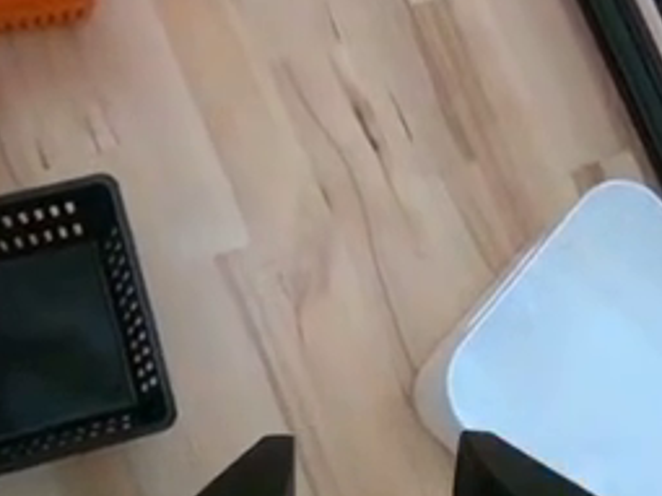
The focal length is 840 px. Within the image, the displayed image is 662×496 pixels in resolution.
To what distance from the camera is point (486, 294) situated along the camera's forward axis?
42.8cm

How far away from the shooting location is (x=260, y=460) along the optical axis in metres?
0.094

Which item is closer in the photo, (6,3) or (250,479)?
(250,479)

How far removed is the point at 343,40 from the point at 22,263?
0.673 ft

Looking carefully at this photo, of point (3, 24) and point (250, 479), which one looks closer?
point (250, 479)

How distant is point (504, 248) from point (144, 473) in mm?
219

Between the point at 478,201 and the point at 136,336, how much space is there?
0.196 metres

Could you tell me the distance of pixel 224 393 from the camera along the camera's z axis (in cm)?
40.3

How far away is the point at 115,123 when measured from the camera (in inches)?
16.74

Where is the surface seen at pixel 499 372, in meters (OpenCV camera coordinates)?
(0.086, 0.064, 0.429)

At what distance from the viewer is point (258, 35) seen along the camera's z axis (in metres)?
0.452

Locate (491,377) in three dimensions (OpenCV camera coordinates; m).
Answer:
(0.082, 0.067, 0.427)

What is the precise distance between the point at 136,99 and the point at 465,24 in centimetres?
18.6

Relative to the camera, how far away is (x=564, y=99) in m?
0.480

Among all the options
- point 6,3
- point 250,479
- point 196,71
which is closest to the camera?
point 250,479

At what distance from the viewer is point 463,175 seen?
17.98 inches

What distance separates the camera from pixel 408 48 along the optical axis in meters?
0.468

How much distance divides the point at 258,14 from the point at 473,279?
18.0 centimetres

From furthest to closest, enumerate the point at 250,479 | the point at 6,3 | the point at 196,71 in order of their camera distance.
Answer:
1. the point at 196,71
2. the point at 6,3
3. the point at 250,479

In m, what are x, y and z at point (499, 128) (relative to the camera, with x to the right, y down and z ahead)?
(0.091, -0.064, 0.468)

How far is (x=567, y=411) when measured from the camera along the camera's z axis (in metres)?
0.432

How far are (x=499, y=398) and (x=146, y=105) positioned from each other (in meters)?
0.233
